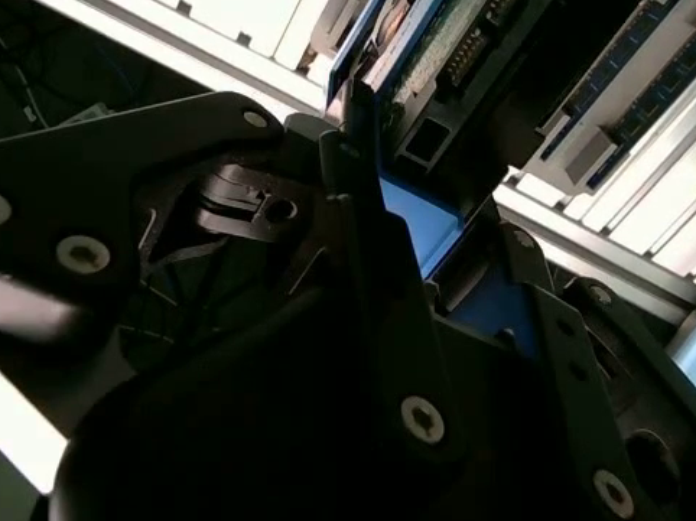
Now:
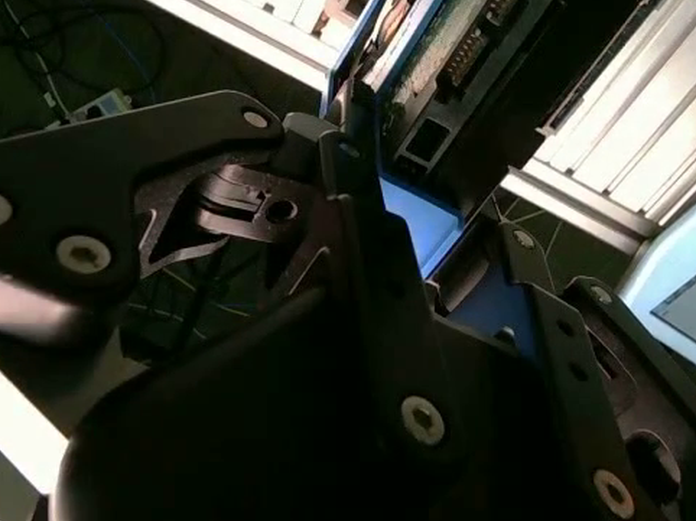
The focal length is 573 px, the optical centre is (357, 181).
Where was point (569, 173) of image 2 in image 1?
[605, 233]
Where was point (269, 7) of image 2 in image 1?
[244, 38]
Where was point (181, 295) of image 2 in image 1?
[171, 314]
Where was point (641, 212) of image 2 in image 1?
[689, 277]
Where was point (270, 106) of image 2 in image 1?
hidden
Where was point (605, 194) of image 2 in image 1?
[647, 256]
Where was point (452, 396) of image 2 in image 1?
on the gripper
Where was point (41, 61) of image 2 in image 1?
[20, 73]
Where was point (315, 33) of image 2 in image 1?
[300, 70]
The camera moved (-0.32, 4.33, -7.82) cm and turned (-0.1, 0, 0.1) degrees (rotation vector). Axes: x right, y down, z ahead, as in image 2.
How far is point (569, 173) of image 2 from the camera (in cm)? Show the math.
In image 1: (605, 233)
Lens distortion: small
Corrected for the turn = (605, 233) rotated by (0.1, 0, -0.1) degrees = (605, 232)
Shift in y = 232 - 173 = 59 px
Pixels from centre = 232 - 181 = 51 px
Depth = (focal length · move down - pixels from centre · move ahead) / shift = (573 · 4.33 - 51 · (-7.82)) / 59 = (2481.09 - (-398.82)) / 59 = 2879.91 / 59 = 48.8 cm
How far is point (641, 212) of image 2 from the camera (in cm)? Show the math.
In image 1: (689, 277)
Lens distortion: small
Corrected for the turn = (689, 277) rotated by (0.1, 0, -0.1) degrees = (689, 275)
Shift in y = 275 - 212 = 63 px
Pixels from centre = 275 - 181 = 94 px
Depth = (focal length · move down - pixels from centre · move ahead) / shift = (573 · 4.33 - 94 · (-7.82)) / 63 = (2481.09 - (-735.08)) / 63 = 3216.17 / 63 = 51.1 cm
